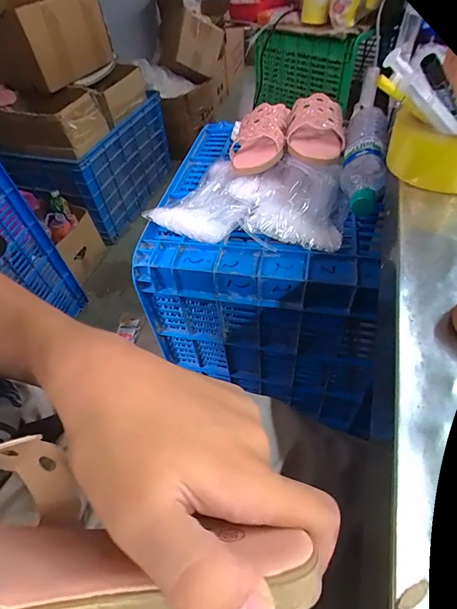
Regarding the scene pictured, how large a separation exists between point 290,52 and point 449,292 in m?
1.218

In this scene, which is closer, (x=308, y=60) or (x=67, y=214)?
(x=308, y=60)

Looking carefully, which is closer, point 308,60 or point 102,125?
point 308,60

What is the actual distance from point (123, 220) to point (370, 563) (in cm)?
165.2

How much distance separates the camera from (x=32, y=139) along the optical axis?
131.6 cm

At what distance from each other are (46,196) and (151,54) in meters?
1.259

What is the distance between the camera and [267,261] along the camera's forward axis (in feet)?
1.479

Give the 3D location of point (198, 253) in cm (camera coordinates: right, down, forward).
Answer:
(-4.2, -7.0, 47.3)

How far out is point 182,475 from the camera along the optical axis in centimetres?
13.2

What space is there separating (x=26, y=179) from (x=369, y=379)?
1.536 metres

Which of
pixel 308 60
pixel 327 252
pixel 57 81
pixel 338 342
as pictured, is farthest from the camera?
pixel 57 81

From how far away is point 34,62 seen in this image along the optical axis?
4.171 feet

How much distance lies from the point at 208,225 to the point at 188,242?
1.49 inches

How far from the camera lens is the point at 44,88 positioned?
1322 mm

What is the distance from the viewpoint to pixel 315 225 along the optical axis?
0.448m

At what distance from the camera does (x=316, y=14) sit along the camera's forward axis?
35.78 inches

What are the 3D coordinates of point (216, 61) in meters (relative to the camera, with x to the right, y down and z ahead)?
(-0.074, -1.565, 2.205)

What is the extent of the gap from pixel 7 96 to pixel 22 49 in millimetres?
179

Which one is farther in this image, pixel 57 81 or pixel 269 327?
pixel 57 81

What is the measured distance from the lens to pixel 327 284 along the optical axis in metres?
0.410

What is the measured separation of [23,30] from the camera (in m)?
1.202

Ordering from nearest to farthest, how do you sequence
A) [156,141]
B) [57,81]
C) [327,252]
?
[327,252] → [57,81] → [156,141]

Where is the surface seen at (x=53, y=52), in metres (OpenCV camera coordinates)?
(-0.666, -0.960, 1.307)
